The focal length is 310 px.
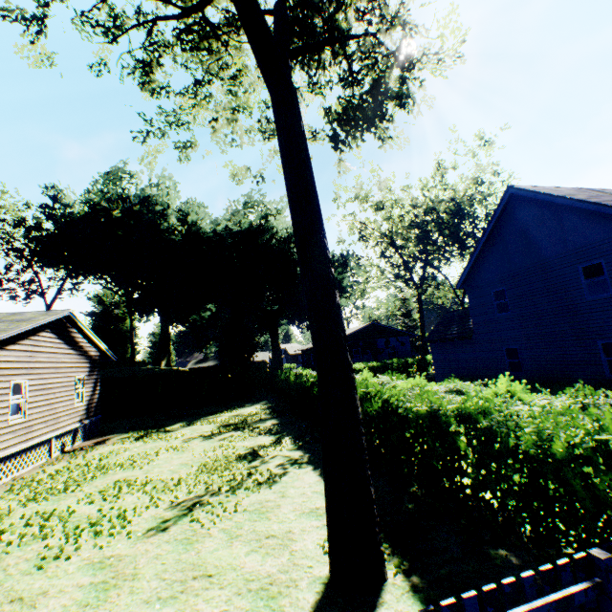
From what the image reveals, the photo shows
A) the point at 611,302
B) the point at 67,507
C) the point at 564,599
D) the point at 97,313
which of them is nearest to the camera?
the point at 564,599

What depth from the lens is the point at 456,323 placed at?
2366 cm

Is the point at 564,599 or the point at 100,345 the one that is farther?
the point at 100,345

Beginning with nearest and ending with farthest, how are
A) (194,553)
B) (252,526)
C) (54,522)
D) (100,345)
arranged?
(194,553), (252,526), (54,522), (100,345)

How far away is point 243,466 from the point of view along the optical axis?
32.4 ft

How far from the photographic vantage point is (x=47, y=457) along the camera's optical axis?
44.3ft

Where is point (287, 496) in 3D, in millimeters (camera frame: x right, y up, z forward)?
(-450, -4603, 7383)

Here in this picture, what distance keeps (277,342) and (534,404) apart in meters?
42.5

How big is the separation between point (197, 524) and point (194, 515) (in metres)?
0.45

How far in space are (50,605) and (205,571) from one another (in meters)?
2.24

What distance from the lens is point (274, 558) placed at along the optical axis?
5.13 metres

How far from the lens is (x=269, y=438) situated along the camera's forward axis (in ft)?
42.9

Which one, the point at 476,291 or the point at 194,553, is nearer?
the point at 194,553

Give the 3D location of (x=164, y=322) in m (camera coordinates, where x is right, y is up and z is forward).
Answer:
(-21.82, -2.59, 47.34)

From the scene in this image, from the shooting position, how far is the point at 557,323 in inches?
606

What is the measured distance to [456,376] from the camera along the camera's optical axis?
22531 millimetres

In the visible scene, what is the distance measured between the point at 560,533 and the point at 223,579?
4713 millimetres

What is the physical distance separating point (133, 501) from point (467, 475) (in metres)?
8.17

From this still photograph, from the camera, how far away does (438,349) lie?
957 inches

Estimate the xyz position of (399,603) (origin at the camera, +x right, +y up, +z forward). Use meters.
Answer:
(1.21, -3.86, 3.97)

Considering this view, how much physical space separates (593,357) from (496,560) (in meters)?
14.0

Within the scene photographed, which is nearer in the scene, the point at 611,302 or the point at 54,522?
the point at 54,522

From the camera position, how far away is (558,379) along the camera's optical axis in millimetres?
15477
